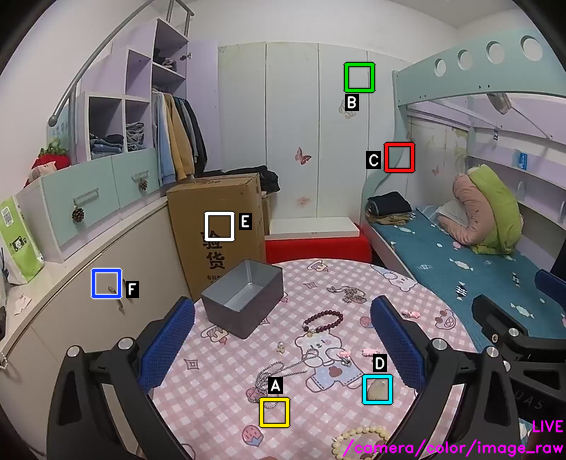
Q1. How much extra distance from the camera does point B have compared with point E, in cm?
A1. 25.6 cm.

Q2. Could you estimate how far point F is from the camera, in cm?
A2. 54.8 cm.

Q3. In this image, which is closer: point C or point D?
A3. Point D.

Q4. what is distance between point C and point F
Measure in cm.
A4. 198.2 cm.

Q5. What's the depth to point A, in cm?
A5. 21.9 cm.

